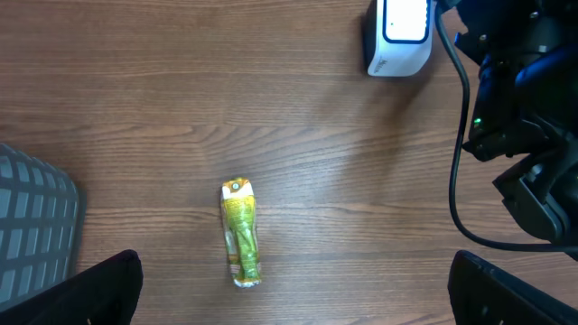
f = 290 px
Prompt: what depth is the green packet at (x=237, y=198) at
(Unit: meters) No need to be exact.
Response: approximately 0.38m

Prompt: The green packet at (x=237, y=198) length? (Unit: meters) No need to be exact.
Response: approximately 0.14m

